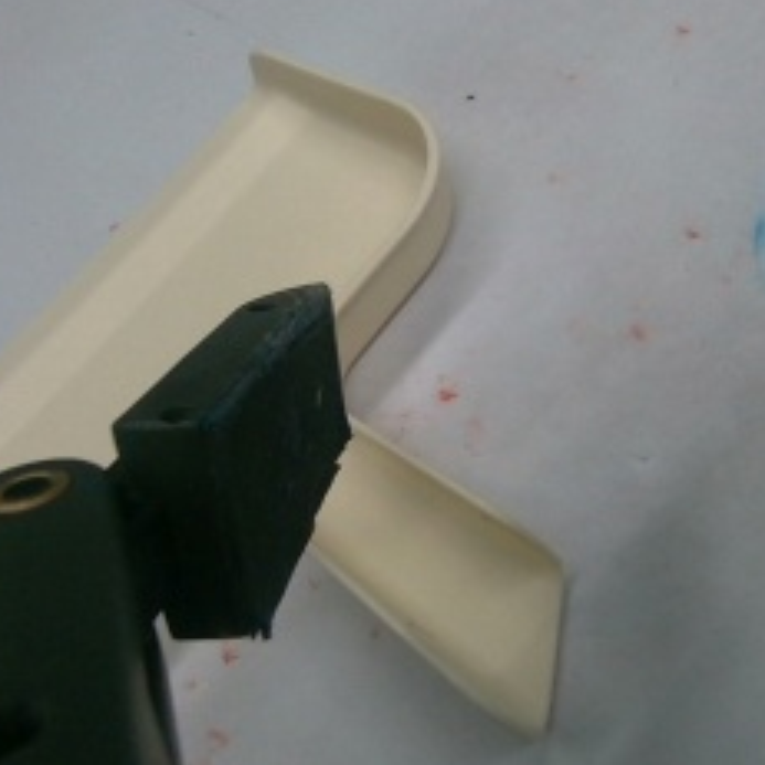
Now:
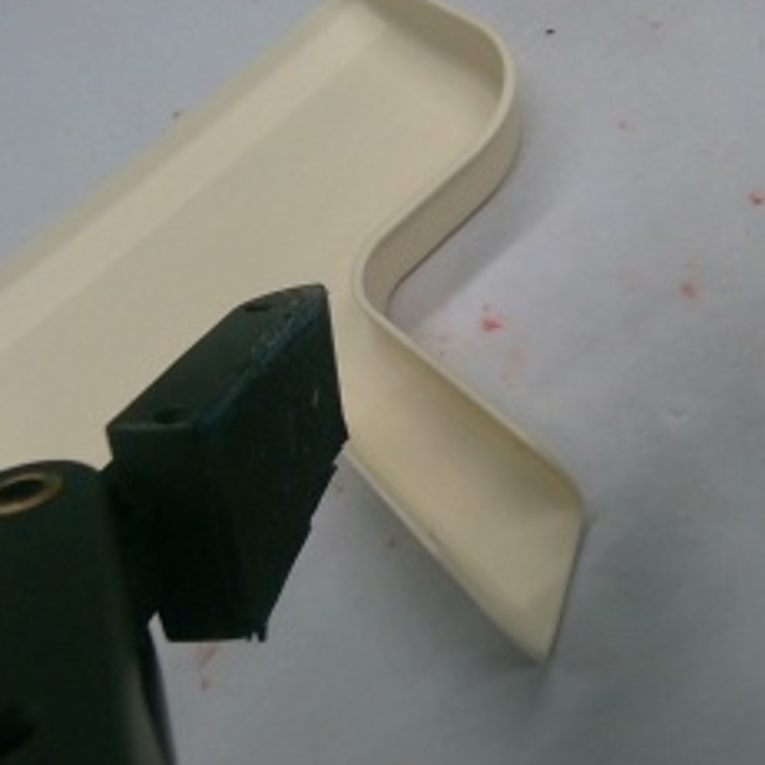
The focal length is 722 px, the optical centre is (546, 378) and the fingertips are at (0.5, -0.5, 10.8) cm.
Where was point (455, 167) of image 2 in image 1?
[390, 244]
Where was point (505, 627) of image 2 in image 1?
[496, 710]
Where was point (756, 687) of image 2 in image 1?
[762, 731]
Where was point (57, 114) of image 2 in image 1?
out of view
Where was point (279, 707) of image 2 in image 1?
out of view
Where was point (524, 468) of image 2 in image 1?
[495, 539]
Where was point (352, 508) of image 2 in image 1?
[327, 603]
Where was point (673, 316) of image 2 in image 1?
[626, 361]
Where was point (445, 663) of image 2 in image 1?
[440, 754]
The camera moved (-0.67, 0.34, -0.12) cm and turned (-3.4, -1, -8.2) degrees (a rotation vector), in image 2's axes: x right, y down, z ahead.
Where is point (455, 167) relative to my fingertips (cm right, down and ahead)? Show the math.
Match in image 1: (390, 244)
Lens distortion: small
With the camera's turn undone = (390, 244) rotated by (3.4, 1, 8.2) degrees = (425, 179)
Disparity in x = 425 - 455 = -30 px
Pixels from centre = 425 - 546 = -121 px
Depth = (focal length * move right - pixels from centre * move ahead) / disparity = (722 * (-0.67) - (-121) * (-0.12)) / (-30) = (-483.74 - 14.52) / (-30) = -498.26 / (-30) = 16.6 cm
Right of the camera = (x - centre x) * depth / focal length = (455 - 546) * 16.6 / 722 = -2.1 cm
Down from the camera = (y - centre y) * depth / focal length = (167 - 378) * 16.6 / 722 = -4.9 cm
Offset = (right, down, depth) - fingertips = (-2.1, -4.9, 16.6) - (0.5, -0.5, 10.8) = (-2.6, -4.4, 5.8) cm
Between the fingers? no
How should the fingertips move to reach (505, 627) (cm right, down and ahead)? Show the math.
Match in image 1: (496, 710)
Lens distortion: small
With the camera's turn undone = (496, 710) rotated by (3.4, 1, 8.2) degrees = (467, 650)
Disparity in x = 467 - 505 = -38 px
Pixels from centre = 467 - 546 = -79 px
Depth = (focal length * move right - pixels from centre * move ahead) / disparity = (722 * (-0.67) - (-79) * (-0.12)) / (-38) = (-483.74 - 9.48) / (-38) = -493.22 / (-38) = 13.0 cm
Right of the camera = (x - centre x) * depth / focal length = (505 - 546) * 13.0 / 722 = -0.7 cm
Down from the camera = (y - centre y) * depth / focal length = (627 - 378) * 13.0 / 722 = 4.5 cm
Offset = (right, down, depth) - fingertips = (-0.7, 4.5, 13.0) - (0.5, -0.5, 10.8) = (-1.2, 5.0, 2.2) cm
Between the fingers? no
